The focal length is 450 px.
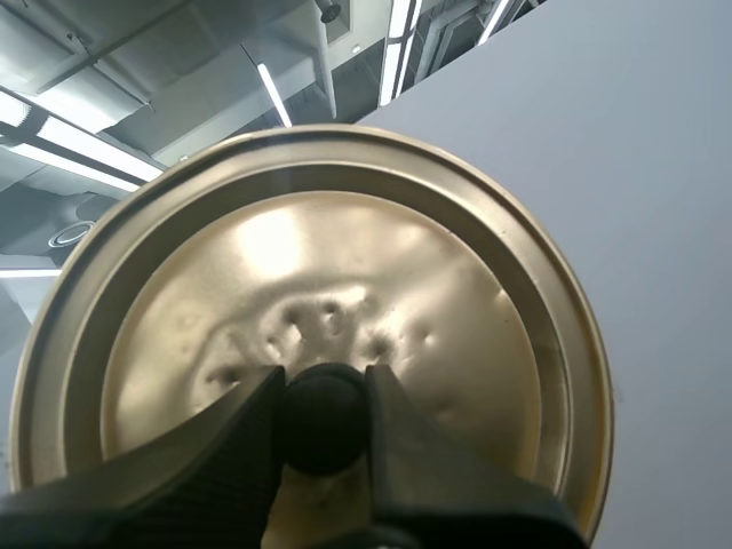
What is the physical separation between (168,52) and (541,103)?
2.146 meters

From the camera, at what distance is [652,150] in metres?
0.395

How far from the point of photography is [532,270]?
13.7cm

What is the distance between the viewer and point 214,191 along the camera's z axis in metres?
0.139

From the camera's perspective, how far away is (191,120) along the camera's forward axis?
257.4cm

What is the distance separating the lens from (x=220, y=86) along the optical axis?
2.426m

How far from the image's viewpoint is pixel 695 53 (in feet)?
1.372

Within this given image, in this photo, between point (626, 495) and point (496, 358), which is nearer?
point (496, 358)

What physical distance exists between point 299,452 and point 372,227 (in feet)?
0.233

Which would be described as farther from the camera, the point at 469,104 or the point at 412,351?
the point at 469,104

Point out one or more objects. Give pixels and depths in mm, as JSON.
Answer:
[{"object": "lid", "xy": [378, 287], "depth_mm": 140}]

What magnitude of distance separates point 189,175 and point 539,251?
0.112m

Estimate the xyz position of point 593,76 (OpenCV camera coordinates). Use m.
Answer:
(0.212, -0.192, 0.428)

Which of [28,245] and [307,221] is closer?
[307,221]

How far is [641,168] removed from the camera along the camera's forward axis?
1.285ft

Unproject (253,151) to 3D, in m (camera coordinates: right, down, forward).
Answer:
(-0.038, -0.039, 0.141)

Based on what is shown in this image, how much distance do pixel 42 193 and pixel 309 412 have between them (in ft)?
8.764

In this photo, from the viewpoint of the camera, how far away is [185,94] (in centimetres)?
236.4
